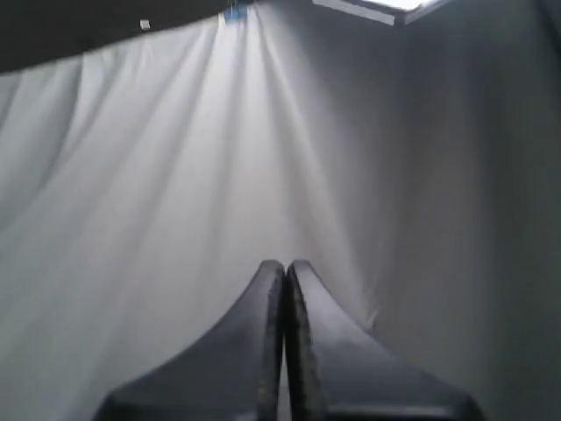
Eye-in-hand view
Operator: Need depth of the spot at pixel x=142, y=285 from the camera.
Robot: 90.4 cm
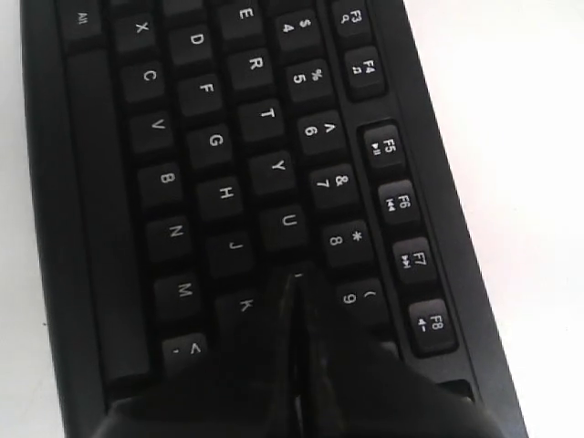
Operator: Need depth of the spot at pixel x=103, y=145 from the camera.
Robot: 15.9 cm
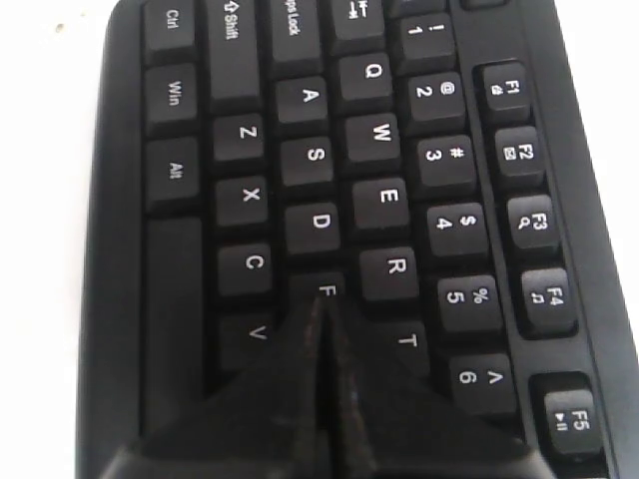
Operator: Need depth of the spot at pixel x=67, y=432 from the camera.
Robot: 14.6 cm
